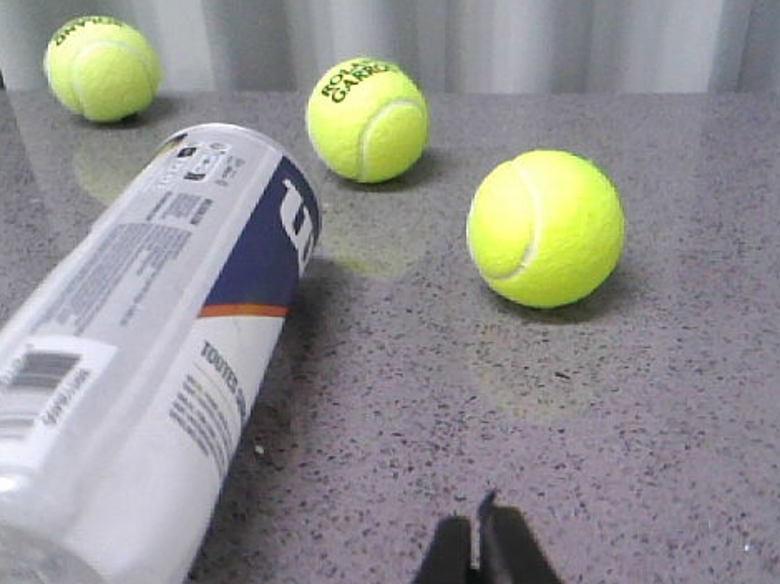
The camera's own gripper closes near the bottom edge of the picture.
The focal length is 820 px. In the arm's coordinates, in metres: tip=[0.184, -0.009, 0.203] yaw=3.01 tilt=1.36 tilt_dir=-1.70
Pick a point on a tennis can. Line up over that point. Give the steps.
Tennis can: pixel (117, 385)
Going straight down, the gripper lands: below the image
Gap right in the image ≈ -0.090 m
Gap up in the image ≈ 0.087 m
Image right, in the arm's axes = (cos(yaw), sin(yaw)) = (cos(3.01), sin(3.01)) = (-0.991, 0.131)
Image up, in the arm's axes = (-sin(yaw), cos(yaw)) = (-0.131, -0.991)
Move = gap right · image right + gap up · image up = -0.090 · (-0.991, 0.131) + 0.087 · (-0.131, -0.991) = (0.078, -0.098) m
Target = tip + move = (0.184, -0.009) + (0.078, -0.098) = (0.262, -0.107) m
Distance to move = √(0.078² + (-0.098)²) = 0.125 m
Lined up before the move (within 0.02 m)? 0.125 ≥ 0.02, so no
